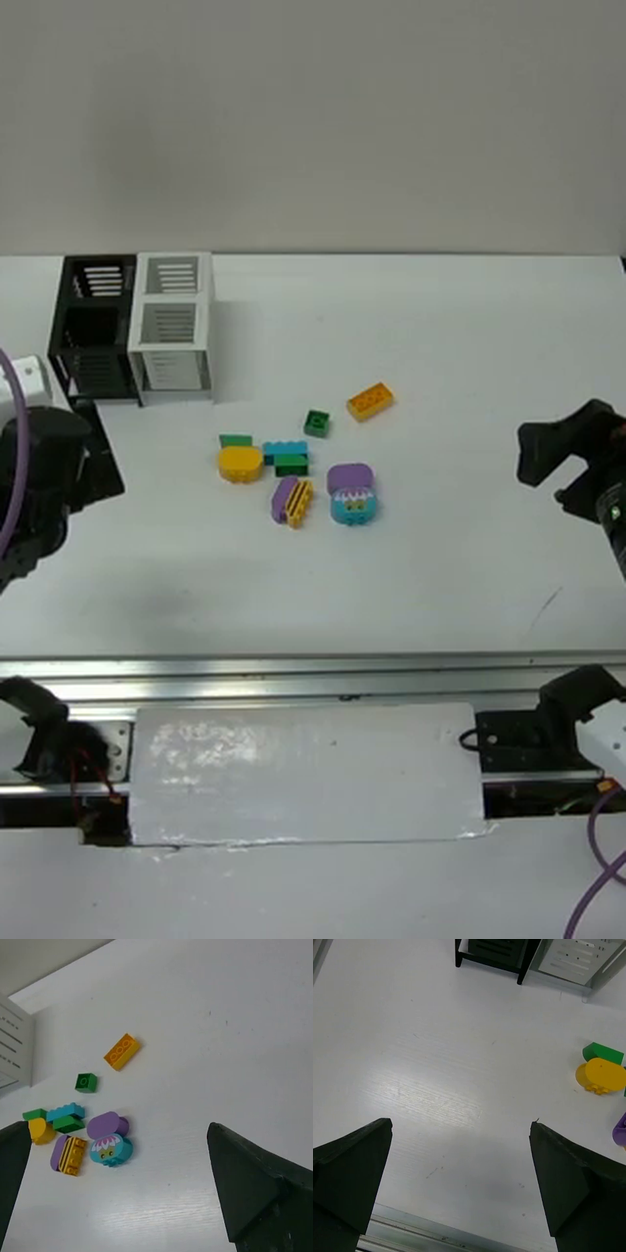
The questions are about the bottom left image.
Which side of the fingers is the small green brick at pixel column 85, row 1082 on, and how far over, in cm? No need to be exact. 8 centimetres to the left, approximately.
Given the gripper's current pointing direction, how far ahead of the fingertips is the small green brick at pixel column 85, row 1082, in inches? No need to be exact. Around 12 inches to go.
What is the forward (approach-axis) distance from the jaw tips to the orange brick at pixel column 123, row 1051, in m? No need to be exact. The orange brick at pixel column 123, row 1051 is 0.33 metres ahead.
